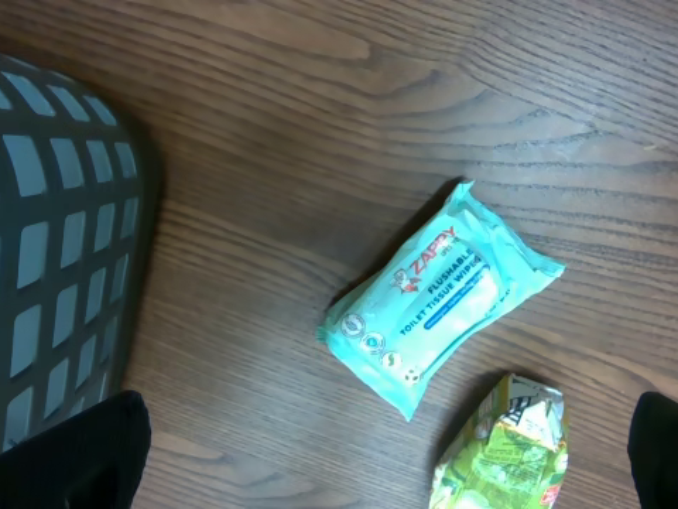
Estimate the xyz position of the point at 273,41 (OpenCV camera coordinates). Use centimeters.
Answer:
(-3.6, -11.8, 25.8)

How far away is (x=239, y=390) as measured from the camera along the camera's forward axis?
12.50 inches

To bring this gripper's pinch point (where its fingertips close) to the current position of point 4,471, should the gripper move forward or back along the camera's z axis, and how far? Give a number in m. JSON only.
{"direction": "back", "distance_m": 0.027}

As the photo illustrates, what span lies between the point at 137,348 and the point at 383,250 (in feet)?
0.59

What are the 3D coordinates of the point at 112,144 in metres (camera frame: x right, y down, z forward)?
(-0.103, -0.050, 0.220)

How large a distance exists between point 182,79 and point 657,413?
275 mm

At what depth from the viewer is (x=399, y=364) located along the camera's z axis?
264mm

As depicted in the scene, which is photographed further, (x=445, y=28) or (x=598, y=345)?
(x=598, y=345)

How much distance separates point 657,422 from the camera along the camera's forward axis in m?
0.07

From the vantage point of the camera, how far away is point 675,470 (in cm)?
6.8

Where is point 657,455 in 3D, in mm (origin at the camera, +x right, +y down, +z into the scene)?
(55, 35, 73)

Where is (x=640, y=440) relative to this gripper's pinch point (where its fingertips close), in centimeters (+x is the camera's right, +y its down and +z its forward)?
(4.7, 0.0, -1.7)

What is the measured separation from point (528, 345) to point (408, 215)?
0.11 metres

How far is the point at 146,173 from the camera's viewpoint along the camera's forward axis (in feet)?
0.83

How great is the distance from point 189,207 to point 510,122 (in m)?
0.20

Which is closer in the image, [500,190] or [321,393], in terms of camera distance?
[500,190]

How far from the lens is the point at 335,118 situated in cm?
26.3

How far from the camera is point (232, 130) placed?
274 millimetres

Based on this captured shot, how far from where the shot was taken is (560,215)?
0.26 meters

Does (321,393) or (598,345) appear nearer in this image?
(598,345)

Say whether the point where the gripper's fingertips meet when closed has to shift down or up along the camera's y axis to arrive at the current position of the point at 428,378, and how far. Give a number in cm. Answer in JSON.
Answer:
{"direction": "down", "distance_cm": 4.0}

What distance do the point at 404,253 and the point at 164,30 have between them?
184 mm

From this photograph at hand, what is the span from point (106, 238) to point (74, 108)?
5.8 cm

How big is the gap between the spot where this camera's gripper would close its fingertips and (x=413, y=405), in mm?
192

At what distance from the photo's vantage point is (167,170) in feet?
0.94
